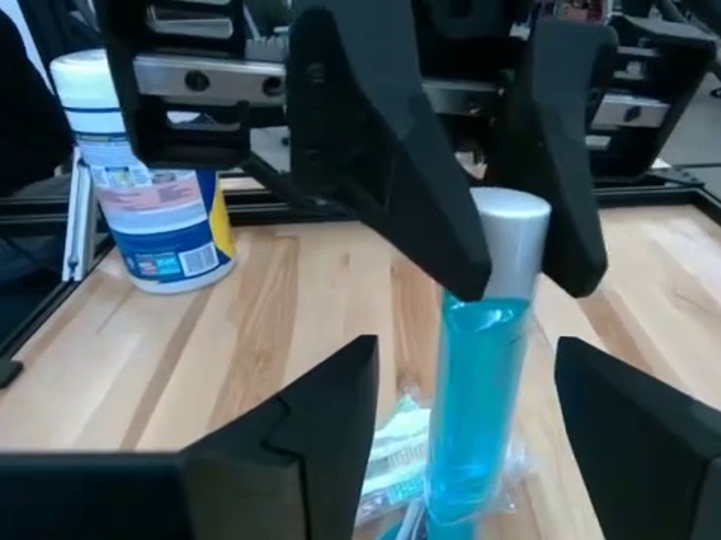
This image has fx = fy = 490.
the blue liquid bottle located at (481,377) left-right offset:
0.4 centimetres right
